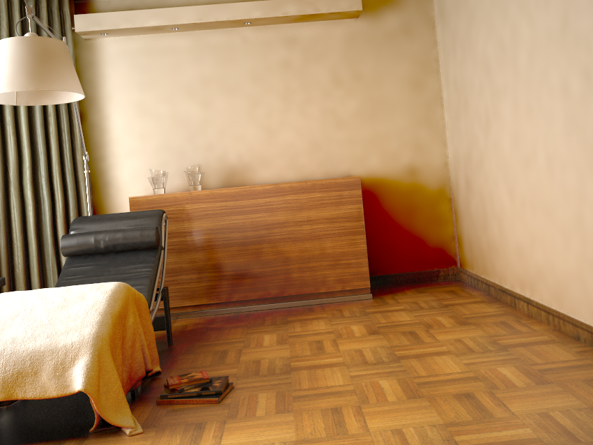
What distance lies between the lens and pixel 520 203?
11.7 feet

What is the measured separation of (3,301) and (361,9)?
324 cm

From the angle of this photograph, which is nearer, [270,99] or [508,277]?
[508,277]

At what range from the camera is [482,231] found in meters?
4.30

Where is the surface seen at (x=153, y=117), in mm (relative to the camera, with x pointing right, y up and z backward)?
(-1128, 828, -4832)

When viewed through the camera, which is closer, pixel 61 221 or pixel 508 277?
pixel 508 277

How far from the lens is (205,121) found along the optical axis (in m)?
4.85

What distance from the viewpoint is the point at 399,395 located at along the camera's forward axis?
252 centimetres

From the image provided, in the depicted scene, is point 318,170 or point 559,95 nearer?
point 559,95

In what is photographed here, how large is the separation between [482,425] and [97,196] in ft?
11.8

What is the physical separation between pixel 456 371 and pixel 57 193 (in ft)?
10.2

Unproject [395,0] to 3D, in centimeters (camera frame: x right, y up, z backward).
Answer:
(80, 179, -483)

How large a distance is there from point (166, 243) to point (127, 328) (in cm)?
126

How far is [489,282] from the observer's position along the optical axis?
4.26m

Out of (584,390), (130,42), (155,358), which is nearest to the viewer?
(584,390)

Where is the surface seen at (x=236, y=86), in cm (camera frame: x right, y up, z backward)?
(-48, 108, -484)

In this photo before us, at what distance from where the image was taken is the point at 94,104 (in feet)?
15.8

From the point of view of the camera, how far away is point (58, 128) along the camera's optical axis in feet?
14.9

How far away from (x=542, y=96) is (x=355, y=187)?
65.1 inches

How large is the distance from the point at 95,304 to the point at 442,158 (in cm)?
317

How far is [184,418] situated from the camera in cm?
252

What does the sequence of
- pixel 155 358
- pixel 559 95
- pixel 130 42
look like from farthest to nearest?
pixel 130 42 → pixel 155 358 → pixel 559 95

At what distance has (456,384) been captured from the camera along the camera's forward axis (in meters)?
2.58
